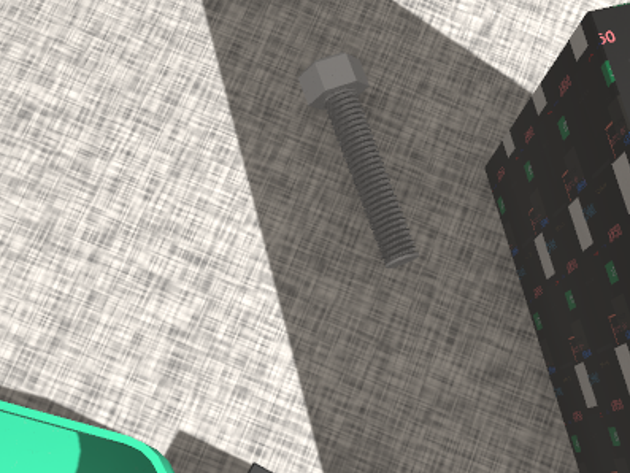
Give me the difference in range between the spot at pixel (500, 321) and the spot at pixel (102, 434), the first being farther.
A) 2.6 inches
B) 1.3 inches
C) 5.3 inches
A
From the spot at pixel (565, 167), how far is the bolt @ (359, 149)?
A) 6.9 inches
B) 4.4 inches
B
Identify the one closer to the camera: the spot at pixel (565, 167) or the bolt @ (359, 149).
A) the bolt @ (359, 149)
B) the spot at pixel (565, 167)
B
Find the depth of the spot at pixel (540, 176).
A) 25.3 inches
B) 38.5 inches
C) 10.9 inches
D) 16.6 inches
D
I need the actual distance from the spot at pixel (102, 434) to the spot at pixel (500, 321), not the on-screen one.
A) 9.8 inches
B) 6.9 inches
B
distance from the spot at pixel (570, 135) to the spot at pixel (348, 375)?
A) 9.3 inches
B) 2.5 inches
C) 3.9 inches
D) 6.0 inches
D
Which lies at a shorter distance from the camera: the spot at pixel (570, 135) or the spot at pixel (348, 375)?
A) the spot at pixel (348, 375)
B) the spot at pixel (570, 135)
B
